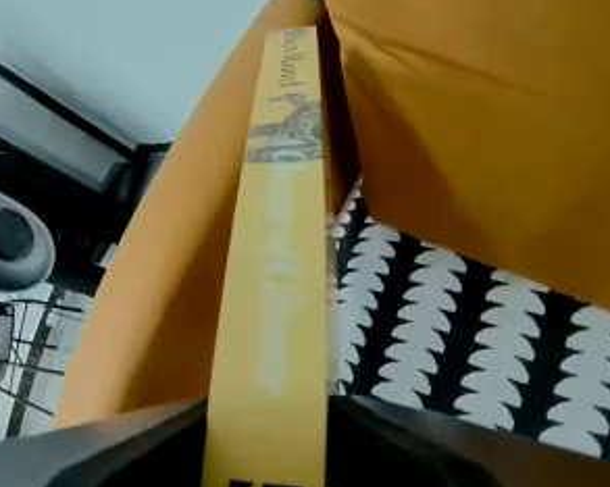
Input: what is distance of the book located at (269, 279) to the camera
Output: 9.9cm.
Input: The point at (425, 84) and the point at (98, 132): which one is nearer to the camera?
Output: The point at (425, 84).
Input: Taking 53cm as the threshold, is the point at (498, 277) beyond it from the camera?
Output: No.
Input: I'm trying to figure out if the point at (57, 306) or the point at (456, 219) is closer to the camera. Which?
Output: The point at (456, 219).
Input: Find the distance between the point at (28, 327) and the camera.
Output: 144.2cm.
